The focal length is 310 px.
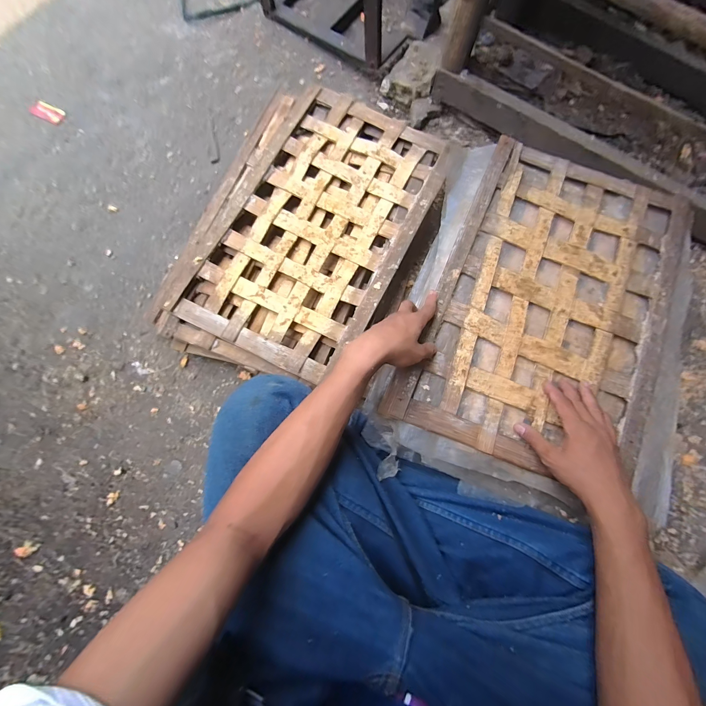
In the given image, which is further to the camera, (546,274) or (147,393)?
(147,393)

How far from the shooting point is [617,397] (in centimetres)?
46.1

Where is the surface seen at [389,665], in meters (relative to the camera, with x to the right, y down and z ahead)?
(0.038, 0.320, 0.315)

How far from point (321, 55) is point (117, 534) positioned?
3.605 ft

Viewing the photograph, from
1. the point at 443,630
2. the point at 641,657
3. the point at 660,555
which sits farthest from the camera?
the point at 660,555

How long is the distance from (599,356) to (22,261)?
1084 millimetres

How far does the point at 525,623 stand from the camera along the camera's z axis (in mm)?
351

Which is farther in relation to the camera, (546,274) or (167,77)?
(167,77)

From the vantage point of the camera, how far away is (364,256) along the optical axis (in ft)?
1.789

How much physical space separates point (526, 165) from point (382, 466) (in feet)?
1.914

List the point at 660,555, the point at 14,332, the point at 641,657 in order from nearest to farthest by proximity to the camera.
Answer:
the point at 641,657 → the point at 660,555 → the point at 14,332

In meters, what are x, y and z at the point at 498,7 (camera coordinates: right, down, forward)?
(0.337, -0.798, 0.709)

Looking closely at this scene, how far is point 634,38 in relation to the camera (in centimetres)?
70.3

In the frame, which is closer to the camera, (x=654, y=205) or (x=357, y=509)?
(x=357, y=509)

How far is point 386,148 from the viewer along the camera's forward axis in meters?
0.593

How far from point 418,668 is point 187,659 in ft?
0.802

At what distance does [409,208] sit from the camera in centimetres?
56.9

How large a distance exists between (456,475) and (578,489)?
14.3cm

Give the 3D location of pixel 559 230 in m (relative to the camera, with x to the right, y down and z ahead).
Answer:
(0.357, -0.212, 0.530)

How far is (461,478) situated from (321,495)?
8.26 inches

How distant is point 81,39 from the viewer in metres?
0.783

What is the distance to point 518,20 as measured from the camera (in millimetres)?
730

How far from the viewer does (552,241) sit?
20.44 inches
